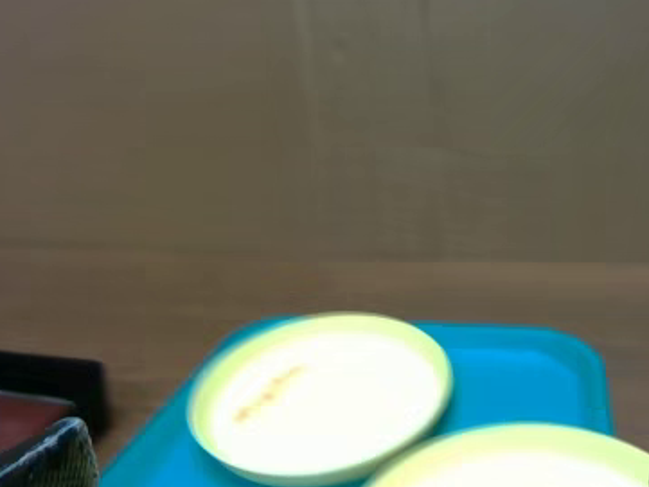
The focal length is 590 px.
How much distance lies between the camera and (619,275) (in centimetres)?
54.8

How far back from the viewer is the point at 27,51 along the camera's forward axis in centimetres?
79.1

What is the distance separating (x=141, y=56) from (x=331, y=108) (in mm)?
254

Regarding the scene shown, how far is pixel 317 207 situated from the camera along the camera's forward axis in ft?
2.304

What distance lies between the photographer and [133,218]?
2.708 ft

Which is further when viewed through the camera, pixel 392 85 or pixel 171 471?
pixel 392 85

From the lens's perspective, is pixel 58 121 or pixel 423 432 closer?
pixel 423 432

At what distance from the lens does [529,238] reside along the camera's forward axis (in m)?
0.609

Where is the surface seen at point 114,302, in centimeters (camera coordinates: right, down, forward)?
(-23.3, 6.6, 67.0)

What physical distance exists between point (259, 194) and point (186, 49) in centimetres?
19.0

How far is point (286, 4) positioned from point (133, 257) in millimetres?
386

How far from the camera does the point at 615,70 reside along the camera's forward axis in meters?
0.518

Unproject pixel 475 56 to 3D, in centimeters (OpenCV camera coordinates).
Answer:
(15.0, -18.5, 56.5)

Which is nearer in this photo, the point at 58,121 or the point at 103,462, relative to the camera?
the point at 103,462

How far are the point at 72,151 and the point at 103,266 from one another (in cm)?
17.2

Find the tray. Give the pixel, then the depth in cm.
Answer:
[558, 376], 41.6 cm

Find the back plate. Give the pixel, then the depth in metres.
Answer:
(320,394), 0.440 metres

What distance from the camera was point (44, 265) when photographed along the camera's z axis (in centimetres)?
82.4

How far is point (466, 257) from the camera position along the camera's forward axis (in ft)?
2.094
